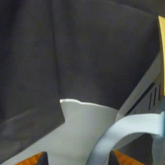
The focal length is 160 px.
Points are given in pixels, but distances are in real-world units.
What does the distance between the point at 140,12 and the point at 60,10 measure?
0.27m

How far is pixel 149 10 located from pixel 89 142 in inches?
29.50

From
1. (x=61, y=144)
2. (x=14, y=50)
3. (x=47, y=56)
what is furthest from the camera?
(x=61, y=144)

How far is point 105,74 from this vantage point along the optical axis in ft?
2.38

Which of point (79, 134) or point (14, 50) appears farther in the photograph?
point (79, 134)

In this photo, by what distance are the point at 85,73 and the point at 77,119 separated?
0.31m

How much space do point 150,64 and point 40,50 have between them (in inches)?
17.06

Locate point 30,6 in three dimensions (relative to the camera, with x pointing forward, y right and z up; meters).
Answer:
(0.379, -0.144, 0.241)

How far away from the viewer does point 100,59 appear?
2.173ft

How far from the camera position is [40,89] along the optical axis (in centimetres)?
61.3

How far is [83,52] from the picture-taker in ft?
2.09

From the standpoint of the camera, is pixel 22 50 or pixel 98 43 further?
pixel 98 43

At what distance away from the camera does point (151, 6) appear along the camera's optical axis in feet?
1.43

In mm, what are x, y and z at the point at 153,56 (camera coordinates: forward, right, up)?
(583, 284, 121)

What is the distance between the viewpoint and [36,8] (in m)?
0.40

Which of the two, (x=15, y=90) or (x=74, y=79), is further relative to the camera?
(x=74, y=79)

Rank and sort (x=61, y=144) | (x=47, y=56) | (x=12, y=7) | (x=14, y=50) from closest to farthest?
(x=12, y=7) < (x=14, y=50) < (x=47, y=56) < (x=61, y=144)

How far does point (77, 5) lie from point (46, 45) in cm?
18.8

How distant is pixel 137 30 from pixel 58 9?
287 mm

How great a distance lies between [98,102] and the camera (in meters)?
0.92

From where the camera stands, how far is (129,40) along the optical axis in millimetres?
565

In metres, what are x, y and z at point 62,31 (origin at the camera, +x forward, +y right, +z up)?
(0.546, -0.072, 0.212)

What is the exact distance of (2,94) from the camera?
47.8 cm
